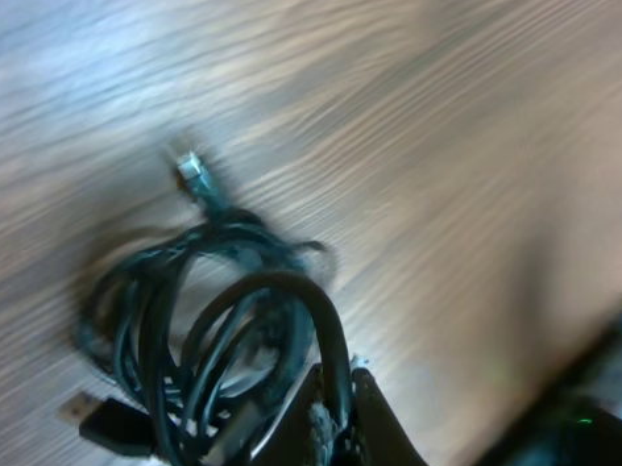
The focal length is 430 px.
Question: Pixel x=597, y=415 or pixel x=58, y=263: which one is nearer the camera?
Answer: Pixel x=58, y=263

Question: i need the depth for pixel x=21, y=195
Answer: 7.2 inches

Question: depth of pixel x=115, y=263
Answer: 7.9 inches

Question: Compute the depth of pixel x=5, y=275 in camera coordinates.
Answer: 7.3 inches

